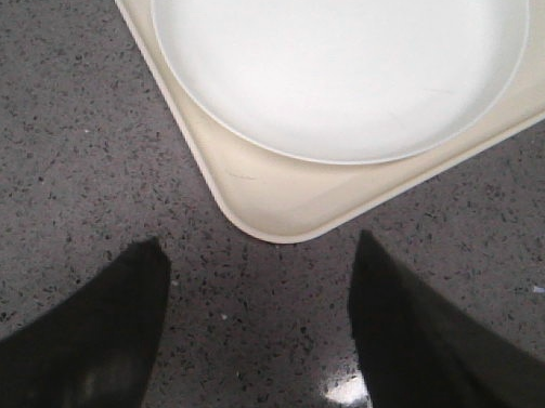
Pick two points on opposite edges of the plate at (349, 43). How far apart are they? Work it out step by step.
Real span ≈ 17.6 cm
Edges: (159, 44), (524, 44)
Apparent span = 524 - 159 = 365 px
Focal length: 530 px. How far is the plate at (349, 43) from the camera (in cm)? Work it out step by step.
Distance from the camera = focal length × real span / apparent span = 530 × 17.6 / 365 = 25.6 cm
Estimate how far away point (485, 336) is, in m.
0.081
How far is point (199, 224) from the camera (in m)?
0.243
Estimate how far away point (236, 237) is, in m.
0.240
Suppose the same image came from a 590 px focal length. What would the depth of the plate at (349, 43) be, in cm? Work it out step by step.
Distance from the camera = focal length × real span / apparent span = 590 × 17.6 / 365 = 28.4 cm
